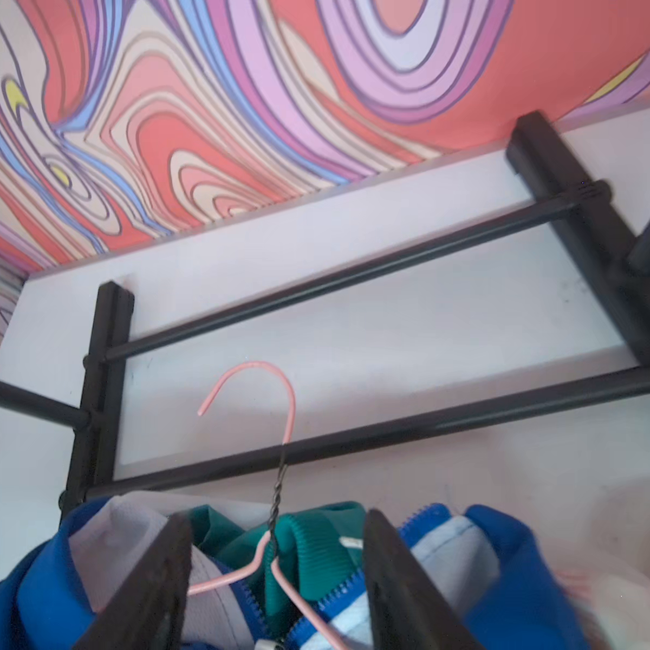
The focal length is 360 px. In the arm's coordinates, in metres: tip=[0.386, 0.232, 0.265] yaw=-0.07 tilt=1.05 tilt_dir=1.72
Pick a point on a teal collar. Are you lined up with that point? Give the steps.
Teal collar: pixel (311, 534)
Where the gripper would land, going straight down: (390, 552)
Gap right in the picture: about -0.022 m
Gap up in the picture: about 0.004 m
Picture right, in the arm's axes = (cos(yaw), sin(yaw)) = (cos(-0.07), sin(-0.07)) = (0.998, -0.070)
Picture up, in the arm's axes = (-sin(yaw), cos(yaw)) = (0.070, 0.998)
Move = gap right * picture right + gap up * picture up = -0.022 * (0.998, -0.070) + 0.004 * (0.070, 0.998) = (-0.022, 0.006) m
New position = tip + move = (0.386, 0.232) + (-0.022, 0.006) = (0.364, 0.238) m
Distance to move = sqrt((-0.022)^2 + 0.006^2) = 0.023 m
Lined up (within 0.02 m)? 0.023 >= 0.02, so no
